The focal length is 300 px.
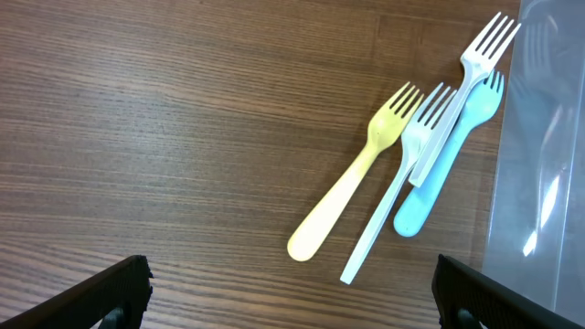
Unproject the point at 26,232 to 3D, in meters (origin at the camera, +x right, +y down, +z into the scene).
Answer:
(-0.195, 0.049, 0.215)

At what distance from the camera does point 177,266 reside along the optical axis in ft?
0.725

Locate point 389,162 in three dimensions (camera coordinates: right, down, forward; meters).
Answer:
(0.077, -0.002, 0.236)

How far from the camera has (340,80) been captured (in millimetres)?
237

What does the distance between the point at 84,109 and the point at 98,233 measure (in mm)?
94

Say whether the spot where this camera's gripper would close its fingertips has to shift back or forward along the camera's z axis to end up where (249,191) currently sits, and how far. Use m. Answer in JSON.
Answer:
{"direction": "forward", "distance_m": 0.132}

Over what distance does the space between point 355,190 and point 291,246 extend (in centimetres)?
6.4

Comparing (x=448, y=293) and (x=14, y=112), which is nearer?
(x=448, y=293)

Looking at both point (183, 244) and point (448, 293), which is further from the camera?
point (183, 244)

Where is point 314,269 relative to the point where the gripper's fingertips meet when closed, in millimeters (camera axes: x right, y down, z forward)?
(18, 46, 132)

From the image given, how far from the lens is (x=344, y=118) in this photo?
236mm

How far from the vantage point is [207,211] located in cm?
22.5

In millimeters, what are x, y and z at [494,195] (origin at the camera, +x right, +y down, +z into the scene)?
(165, 24, 240)

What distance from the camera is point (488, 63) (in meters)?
0.239

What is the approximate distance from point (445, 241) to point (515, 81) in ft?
0.482

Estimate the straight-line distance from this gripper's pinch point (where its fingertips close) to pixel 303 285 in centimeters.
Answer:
14.4

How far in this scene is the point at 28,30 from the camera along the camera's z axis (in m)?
0.224

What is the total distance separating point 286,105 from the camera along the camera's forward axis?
0.233m

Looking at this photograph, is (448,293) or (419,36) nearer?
(448,293)

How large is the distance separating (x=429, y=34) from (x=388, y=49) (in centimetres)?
3.8

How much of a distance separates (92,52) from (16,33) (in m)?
0.057

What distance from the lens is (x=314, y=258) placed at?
0.748 feet

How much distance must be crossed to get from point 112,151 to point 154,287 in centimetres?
10.7

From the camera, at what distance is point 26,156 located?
21.8 cm

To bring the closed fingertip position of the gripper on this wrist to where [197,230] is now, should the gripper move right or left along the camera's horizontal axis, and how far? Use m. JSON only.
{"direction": "left", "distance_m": 0.071}
